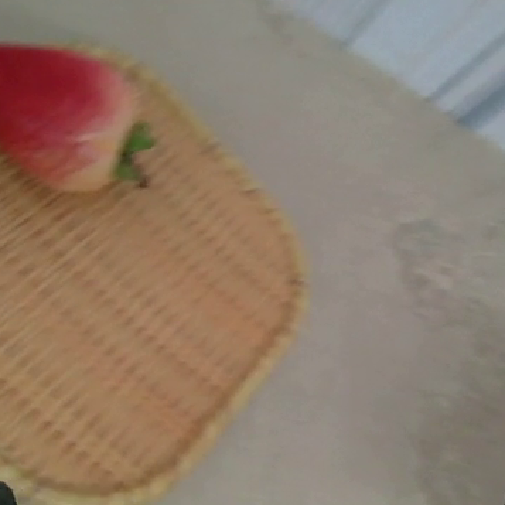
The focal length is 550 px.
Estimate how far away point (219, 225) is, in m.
0.303
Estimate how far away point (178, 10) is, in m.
0.352
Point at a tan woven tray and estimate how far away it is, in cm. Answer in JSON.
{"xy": [78, 338], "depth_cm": 25.5}
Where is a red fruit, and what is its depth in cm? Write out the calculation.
Pixel: (55, 108)
Edges: (18, 163), (63, 50)
Span in the image = √((63 - 18)² + (163 - 50)²) = 122 px
True span ≈ 5.2 cm
Distance from the camera = focal length · true span / span in the image = 550 · 5.2 / 122 = 23.4 cm
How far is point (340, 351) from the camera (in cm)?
33.8
